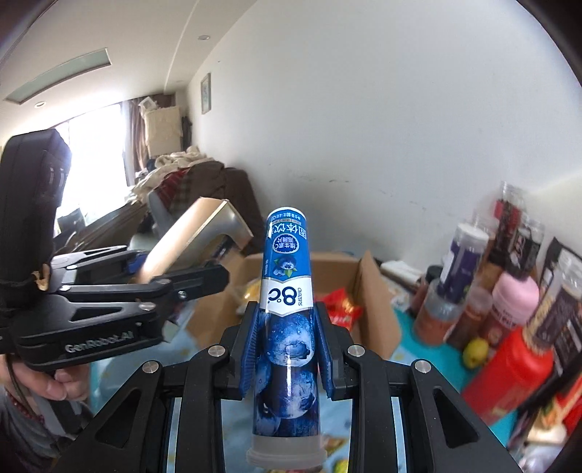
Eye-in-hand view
In this photo, does pixel 334,262 lie less than 0.19 m from the point the shot was taken from? Return a boolean.

false

How far from pixel 298,306 is pixel 334,262? Reply in plain English.

Straight line: 0.351 m.

depth check: pixel 185,81 vs pixel 408,188, which is farther
Reply in plain English.

Pixel 185,81, it's more distant.

How much distance separates the camera from pixel 298,306? Reply in plain English.

0.099 m from the camera.

How far is pixel 349,321 from me, looking through this camera? Reply in plain English.

Estimated at 0.345 m.

